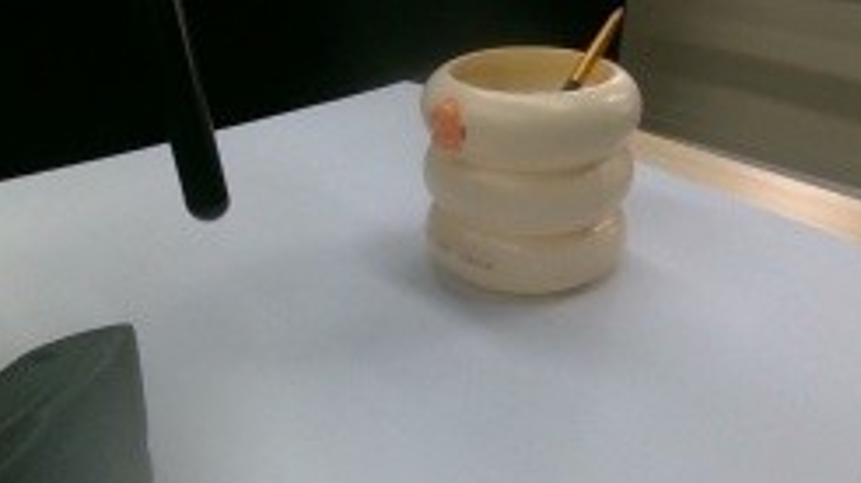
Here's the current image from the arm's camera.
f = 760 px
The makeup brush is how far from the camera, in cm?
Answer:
Roughly 18.5 cm.
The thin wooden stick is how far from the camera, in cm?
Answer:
Roughly 36.1 cm.
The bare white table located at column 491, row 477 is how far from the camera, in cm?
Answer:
Roughly 26.8 cm.
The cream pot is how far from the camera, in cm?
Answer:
Roughly 32.9 cm.
